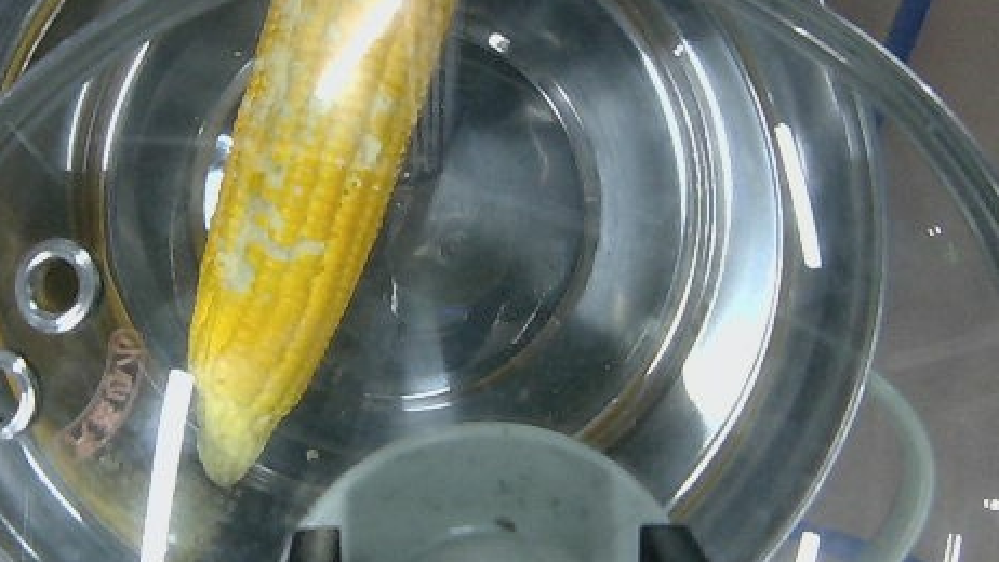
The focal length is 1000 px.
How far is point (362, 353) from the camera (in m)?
0.333
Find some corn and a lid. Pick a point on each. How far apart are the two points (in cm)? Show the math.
Corn: pixel (351, 46), depth: about 26.6 cm
Lid: pixel (630, 253), depth: about 31.3 cm
Offset across the image: about 10.2 cm
Depth offset = 31.3 - 26.6 = 4.7 cm
Distance = sqrt(offset across the image^2 + depth offset^2) = sqrt(10.2^2 + 4.7^2) = 11.2 cm
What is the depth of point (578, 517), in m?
0.151
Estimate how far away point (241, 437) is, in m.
0.299
